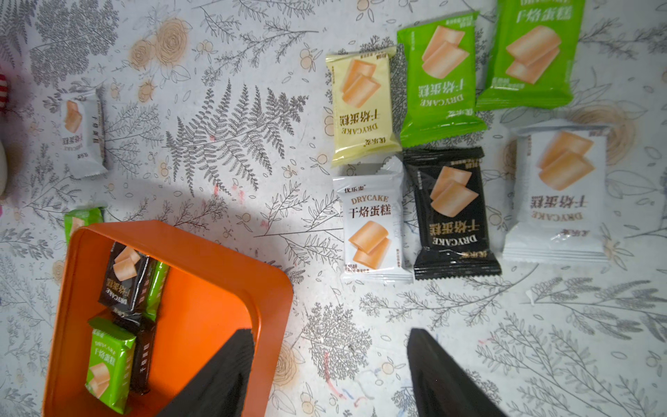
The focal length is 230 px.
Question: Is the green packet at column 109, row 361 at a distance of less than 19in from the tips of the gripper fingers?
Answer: Yep.

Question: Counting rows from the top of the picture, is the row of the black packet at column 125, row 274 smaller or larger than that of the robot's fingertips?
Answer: The row number is smaller for the black packet at column 125, row 274.

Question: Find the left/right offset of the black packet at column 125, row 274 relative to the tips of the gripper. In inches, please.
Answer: From here, 7.5in to the left.

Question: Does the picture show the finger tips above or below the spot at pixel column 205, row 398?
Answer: The finger tips appear above the spot at pixel column 205, row 398 in the picture.

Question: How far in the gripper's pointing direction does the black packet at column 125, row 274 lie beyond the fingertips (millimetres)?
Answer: The black packet at column 125, row 274: 103mm.

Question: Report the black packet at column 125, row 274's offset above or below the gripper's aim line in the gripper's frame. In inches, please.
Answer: You'd move 2.3in down.

